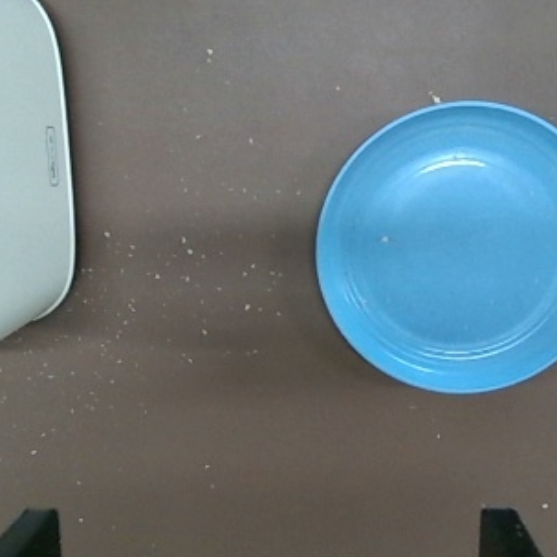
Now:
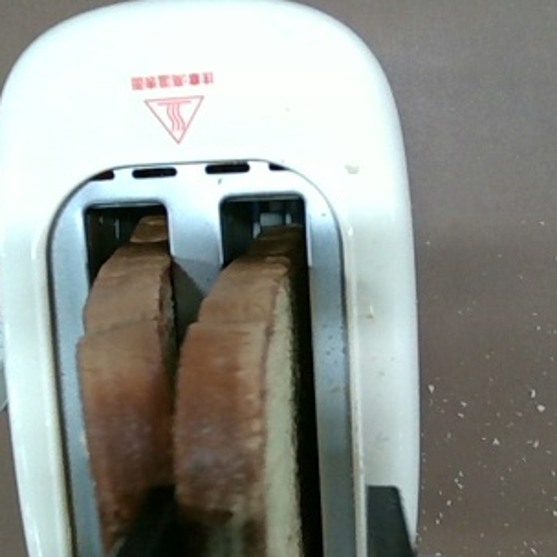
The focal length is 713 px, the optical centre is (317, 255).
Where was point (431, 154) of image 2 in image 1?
[100, 54]
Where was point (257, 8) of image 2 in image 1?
out of view
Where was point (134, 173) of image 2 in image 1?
out of view
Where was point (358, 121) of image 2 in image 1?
out of view
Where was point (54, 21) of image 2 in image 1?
out of view
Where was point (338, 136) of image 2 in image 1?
out of view
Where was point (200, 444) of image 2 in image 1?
out of view
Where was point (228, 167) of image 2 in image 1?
out of view
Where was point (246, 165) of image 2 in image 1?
out of view
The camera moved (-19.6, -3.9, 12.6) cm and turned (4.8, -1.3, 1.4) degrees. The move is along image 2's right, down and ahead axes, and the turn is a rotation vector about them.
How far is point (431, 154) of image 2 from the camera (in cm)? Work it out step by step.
Same point in image 1: (100, 54)
Lens distortion: small
Corrected for the turn = (100, 54) rotated by (-4.8, 1.3, -1.4) degrees = (118, 123)
Shift in x = 118 - 431 = -313 px
Pixels from centre = 118 - 317 = -199 px
Depth = (focal length * move right - pixels from centre * move ahead) / shift = (713 * (-19.6) - (-199) * 12.6) / (-313) = (-13974.8 - (-2507.4)) / (-313) = -11467.4 / (-313) = 36.6 cm
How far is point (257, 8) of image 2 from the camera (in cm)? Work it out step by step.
Same point in image 1: out of view, so can't triangulate
Depth ≈ 20.4 cm
